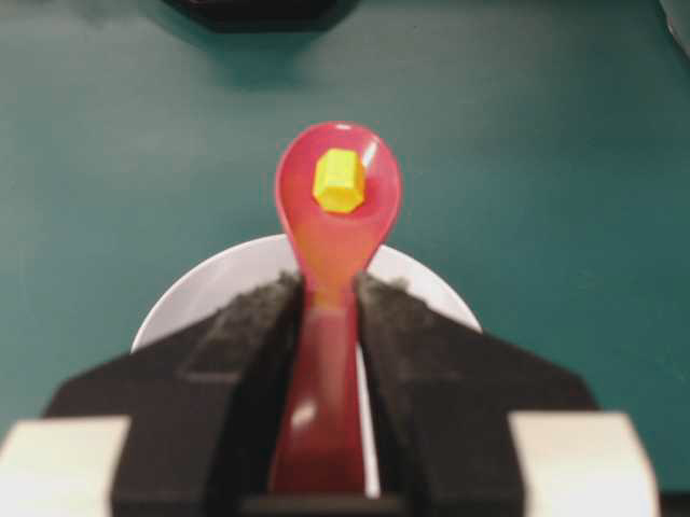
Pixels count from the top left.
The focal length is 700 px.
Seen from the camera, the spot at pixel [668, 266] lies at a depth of 42.9 cm.
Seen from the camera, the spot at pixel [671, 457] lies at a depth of 34.5 cm.
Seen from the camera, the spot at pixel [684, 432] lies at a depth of 35.4 cm.
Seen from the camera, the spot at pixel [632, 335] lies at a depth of 39.4 cm.
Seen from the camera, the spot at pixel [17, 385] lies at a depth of 35.5 cm.
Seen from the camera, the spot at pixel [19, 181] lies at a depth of 45.4 cm.
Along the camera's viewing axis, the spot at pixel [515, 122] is 51.7 cm out.
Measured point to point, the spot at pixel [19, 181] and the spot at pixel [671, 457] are 41.4 cm apart.
